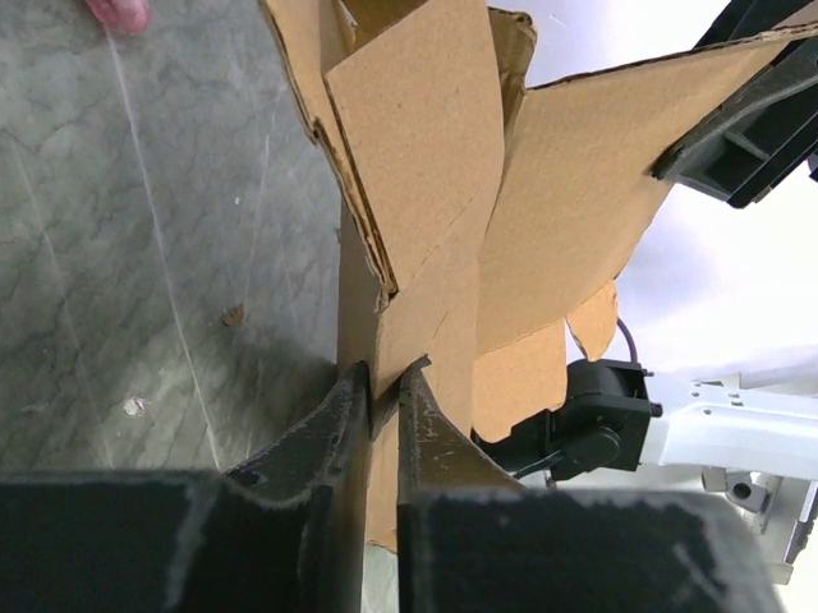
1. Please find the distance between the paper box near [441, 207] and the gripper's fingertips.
About 4.8 cm.
